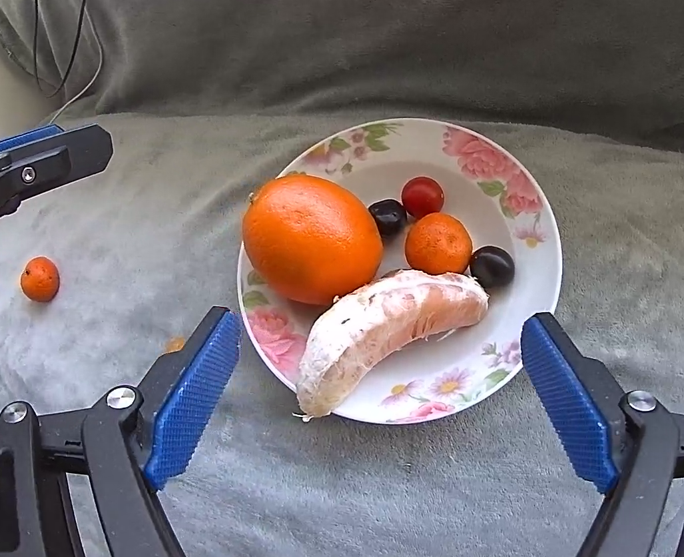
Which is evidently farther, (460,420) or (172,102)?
(172,102)

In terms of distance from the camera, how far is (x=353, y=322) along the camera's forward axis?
17.6 cm

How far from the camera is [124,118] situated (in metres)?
0.359

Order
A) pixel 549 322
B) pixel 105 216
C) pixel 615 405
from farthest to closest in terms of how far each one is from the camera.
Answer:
pixel 105 216
pixel 549 322
pixel 615 405

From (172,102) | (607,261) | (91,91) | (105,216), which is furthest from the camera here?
(91,91)

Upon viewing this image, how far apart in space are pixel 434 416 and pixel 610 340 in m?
0.111

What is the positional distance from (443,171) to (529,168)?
61 millimetres

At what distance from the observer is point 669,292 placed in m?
0.191

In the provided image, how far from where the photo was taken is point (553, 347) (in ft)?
0.298

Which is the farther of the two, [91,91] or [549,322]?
[91,91]

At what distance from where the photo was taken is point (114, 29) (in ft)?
0.942

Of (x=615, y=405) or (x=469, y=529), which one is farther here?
(x=469, y=529)

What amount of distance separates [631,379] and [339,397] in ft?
0.523

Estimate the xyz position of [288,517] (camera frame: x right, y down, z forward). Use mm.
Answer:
(-33, 137, 203)

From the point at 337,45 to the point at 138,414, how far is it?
0.270 metres

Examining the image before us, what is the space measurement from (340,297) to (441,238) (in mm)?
59

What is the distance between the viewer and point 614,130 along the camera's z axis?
0.777 ft

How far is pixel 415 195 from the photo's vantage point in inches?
9.11

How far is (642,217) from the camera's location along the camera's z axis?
20.9 centimetres

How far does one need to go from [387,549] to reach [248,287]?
0.548ft

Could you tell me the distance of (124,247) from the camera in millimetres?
301

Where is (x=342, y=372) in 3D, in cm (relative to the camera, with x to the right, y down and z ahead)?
(0.0, 4.2, 18.0)

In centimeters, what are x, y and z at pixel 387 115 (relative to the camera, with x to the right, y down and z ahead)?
(3.4, -12.3, 29.2)
